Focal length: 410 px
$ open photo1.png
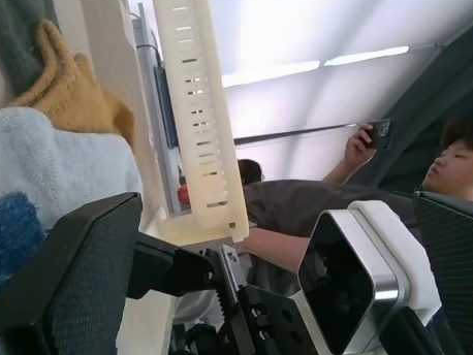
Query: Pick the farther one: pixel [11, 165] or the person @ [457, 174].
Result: My answer is the person @ [457, 174].
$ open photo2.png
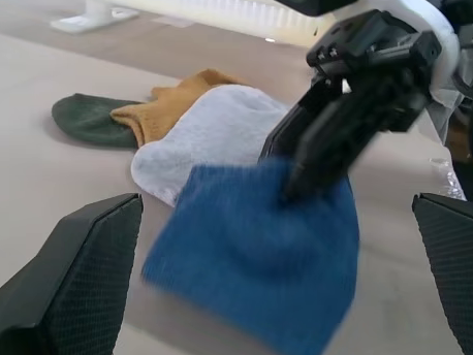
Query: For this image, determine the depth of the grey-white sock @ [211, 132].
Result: The camera is 292 millimetres from the grey-white sock @ [211, 132].
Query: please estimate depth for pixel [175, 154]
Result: Roughly 267 millimetres.
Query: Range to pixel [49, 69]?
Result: Roughly 407 millimetres.
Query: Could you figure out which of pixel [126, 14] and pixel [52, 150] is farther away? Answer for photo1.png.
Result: Pixel [126, 14] is farther.
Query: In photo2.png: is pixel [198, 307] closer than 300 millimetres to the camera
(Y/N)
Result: Y
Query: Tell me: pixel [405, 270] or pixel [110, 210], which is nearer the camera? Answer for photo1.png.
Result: Going with pixel [110, 210].
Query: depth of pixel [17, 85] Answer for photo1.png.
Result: Approximately 170 millimetres.
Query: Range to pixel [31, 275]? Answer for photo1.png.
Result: Its depth is about 64 millimetres.
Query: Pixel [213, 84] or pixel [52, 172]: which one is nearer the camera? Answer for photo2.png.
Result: Pixel [52, 172], it seems.
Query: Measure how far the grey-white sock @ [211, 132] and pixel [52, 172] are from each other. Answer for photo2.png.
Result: Straight line: 108 millimetres.
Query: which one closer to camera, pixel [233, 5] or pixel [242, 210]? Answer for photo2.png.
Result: Pixel [242, 210] is nearer.
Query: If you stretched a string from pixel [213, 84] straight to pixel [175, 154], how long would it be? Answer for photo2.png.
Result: Around 155 millimetres, point to point.
